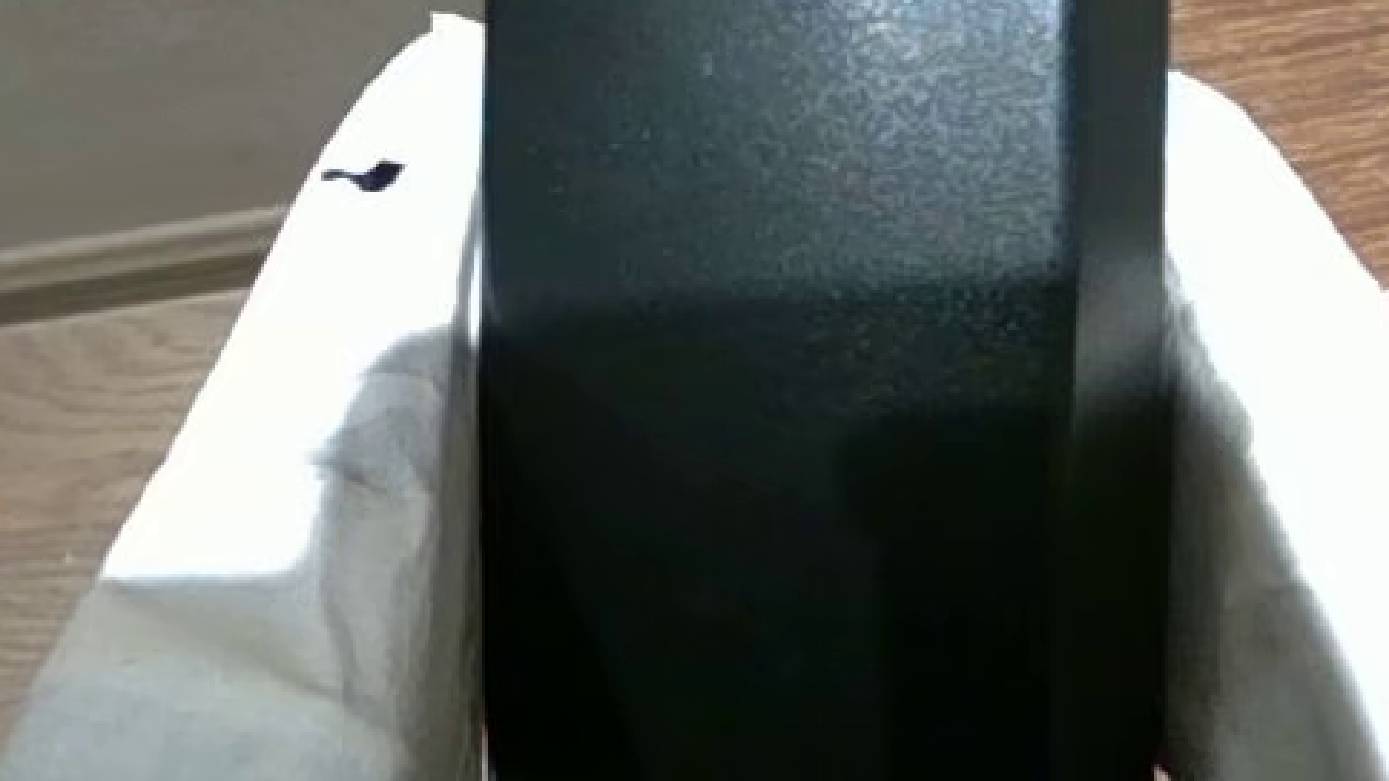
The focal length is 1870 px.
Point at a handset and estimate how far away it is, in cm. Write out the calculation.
Position in the image: (819, 84)
Opposite edges: (492, 80), (1161, 141)
Size in pixels = sqrt((1161 - 492)^2 + (141 - 80)^2) = 672 px
True size: about 3.3 cm
Depth = focal length * true size / size in pixels = 1870 * 3.3 / 672 = 9.2 cm
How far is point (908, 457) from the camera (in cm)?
8.7
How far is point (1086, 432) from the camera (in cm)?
8.5
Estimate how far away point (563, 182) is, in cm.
9.3
